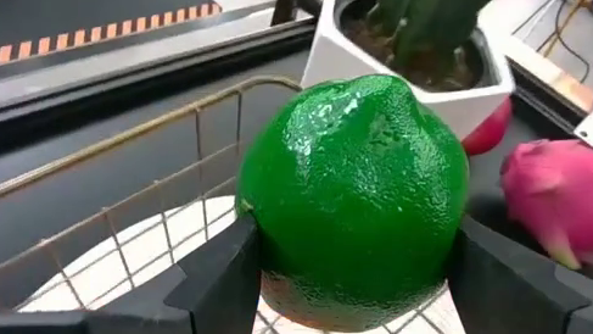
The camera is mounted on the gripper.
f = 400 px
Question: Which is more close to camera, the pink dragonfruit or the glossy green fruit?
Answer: The glossy green fruit

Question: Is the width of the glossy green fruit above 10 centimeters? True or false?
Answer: False

